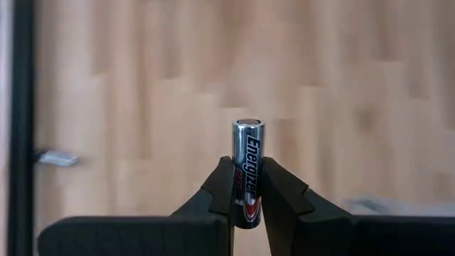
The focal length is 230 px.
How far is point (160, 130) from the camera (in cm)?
30.9
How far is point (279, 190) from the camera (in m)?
0.075
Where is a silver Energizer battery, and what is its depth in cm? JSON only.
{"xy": [249, 131], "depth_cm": 9.0}
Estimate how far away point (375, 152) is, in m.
0.356
